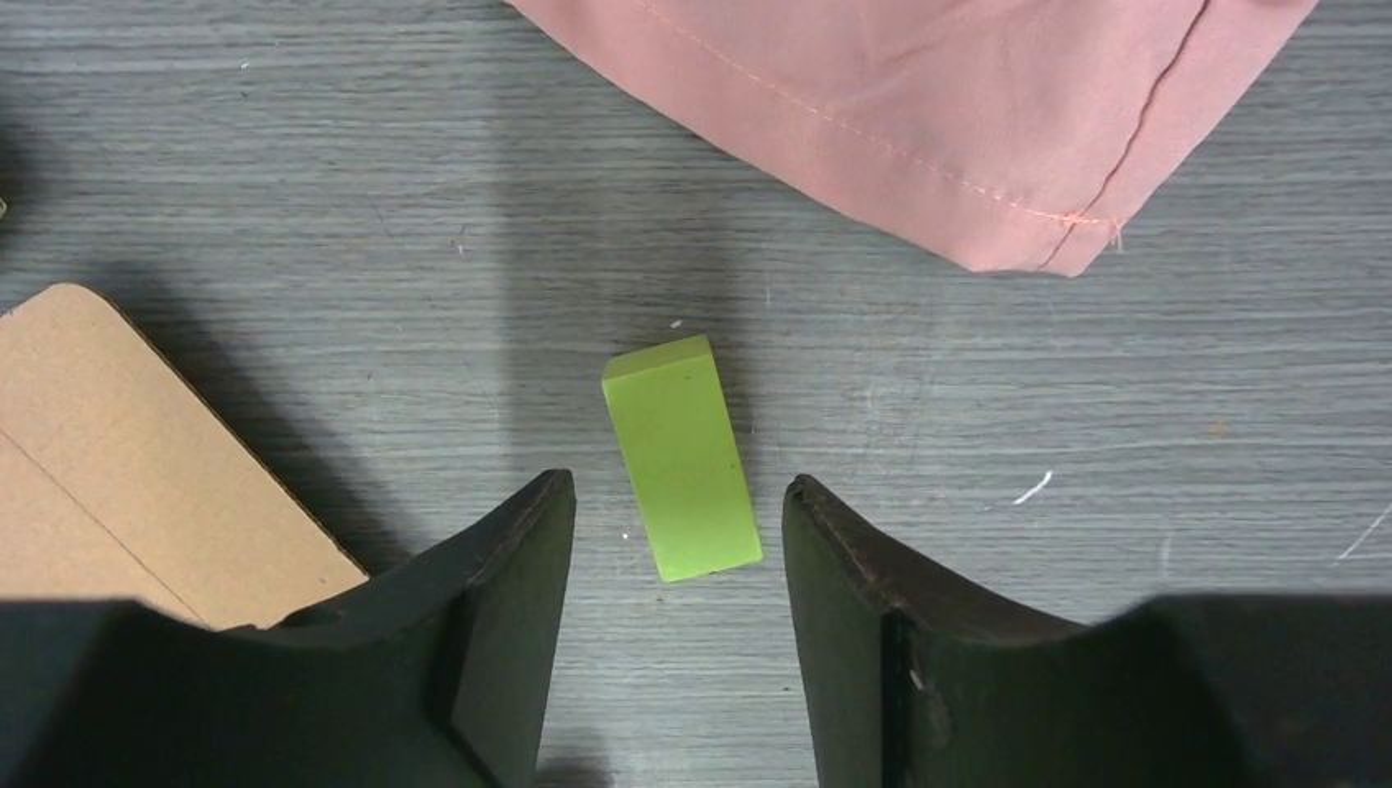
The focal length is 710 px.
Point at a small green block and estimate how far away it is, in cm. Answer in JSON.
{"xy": [663, 394], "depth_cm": 15.1}
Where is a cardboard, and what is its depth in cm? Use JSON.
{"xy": [146, 513], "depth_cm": 17.8}
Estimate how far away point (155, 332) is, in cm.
17.1
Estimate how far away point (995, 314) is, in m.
0.171
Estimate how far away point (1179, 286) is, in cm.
16.9
